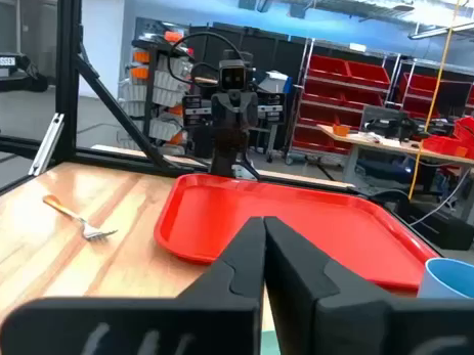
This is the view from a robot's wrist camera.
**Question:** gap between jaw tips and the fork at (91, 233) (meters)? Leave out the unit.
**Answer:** 0.404

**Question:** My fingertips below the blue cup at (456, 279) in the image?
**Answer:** no

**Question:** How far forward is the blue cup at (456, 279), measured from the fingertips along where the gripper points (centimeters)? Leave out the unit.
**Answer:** 18.3

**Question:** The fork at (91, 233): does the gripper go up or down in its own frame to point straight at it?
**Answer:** down

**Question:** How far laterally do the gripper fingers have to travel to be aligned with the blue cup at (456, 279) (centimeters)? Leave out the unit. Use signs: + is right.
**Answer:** +22.4

